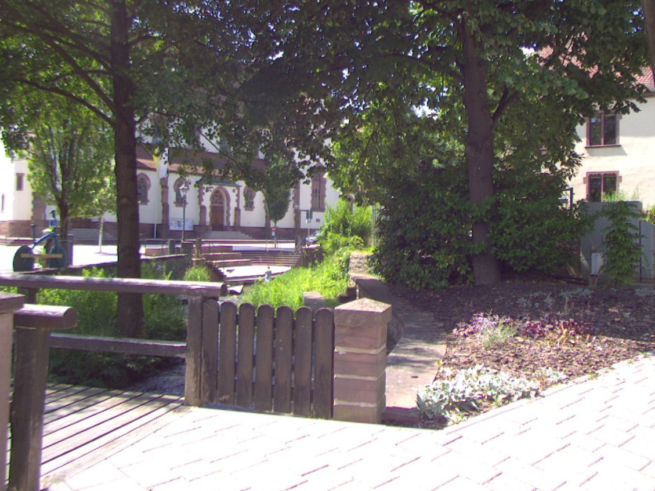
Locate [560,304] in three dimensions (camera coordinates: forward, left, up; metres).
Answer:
(8.58, -3.48, -0.84)

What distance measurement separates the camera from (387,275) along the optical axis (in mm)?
14524

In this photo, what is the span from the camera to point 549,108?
13.9 meters

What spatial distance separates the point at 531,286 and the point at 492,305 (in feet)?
5.76

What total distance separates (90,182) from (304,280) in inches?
393

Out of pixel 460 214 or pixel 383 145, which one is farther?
pixel 383 145

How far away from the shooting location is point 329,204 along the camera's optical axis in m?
21.1

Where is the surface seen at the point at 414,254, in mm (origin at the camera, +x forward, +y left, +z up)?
(13238, -2002, -198)

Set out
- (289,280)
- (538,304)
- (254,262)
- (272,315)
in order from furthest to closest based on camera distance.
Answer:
(254,262)
(289,280)
(272,315)
(538,304)

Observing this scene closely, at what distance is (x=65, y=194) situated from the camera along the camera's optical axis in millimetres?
22780

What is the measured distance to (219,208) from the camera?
61.1 meters

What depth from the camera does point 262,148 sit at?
48.9 ft

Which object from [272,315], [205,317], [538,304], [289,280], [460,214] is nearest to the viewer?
[538,304]

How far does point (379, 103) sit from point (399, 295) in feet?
21.0

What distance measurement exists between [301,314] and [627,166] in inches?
881

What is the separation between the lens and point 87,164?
897 inches

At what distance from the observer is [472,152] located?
11215mm

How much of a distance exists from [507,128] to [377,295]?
796cm

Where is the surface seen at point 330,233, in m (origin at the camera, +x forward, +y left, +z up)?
(20.17, -0.11, 0.42)

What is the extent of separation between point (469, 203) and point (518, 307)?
3179mm

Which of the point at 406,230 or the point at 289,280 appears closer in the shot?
the point at 406,230

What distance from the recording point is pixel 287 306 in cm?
1611
